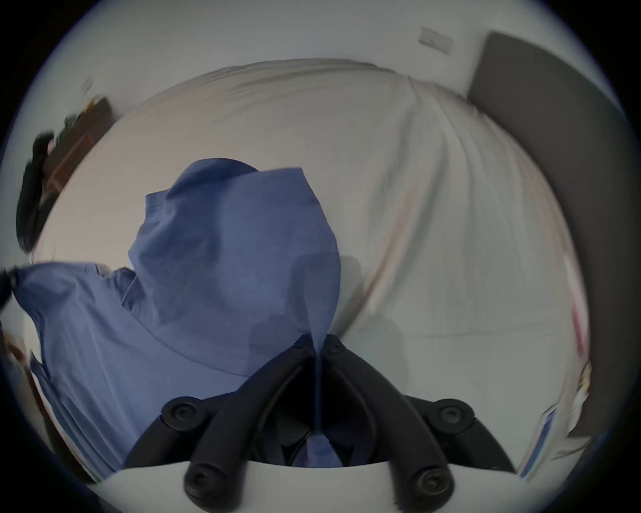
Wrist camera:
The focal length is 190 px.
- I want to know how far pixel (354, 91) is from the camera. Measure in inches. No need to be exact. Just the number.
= 13
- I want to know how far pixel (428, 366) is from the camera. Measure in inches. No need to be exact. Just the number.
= 5
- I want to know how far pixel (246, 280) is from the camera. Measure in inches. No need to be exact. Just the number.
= 5
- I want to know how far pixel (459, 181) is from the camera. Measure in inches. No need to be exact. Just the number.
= 8
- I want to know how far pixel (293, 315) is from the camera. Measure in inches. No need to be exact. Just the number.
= 5
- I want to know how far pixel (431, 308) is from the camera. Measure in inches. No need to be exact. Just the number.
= 5
